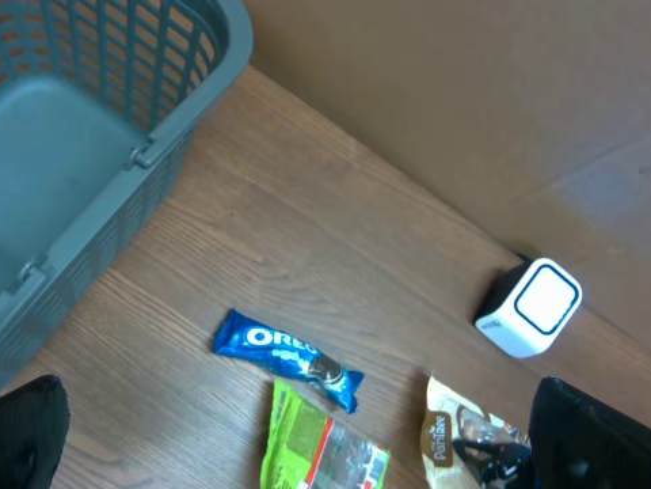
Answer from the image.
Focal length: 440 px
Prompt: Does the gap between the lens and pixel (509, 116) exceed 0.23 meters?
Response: Yes.

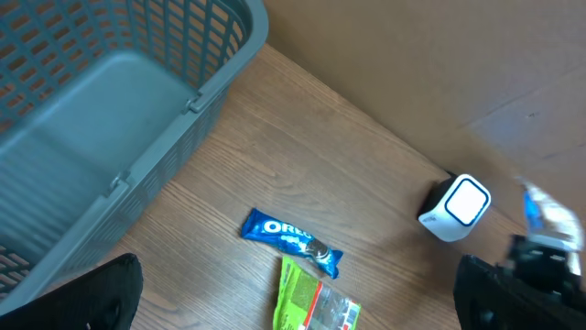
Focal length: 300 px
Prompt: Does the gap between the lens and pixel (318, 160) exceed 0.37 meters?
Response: Yes.

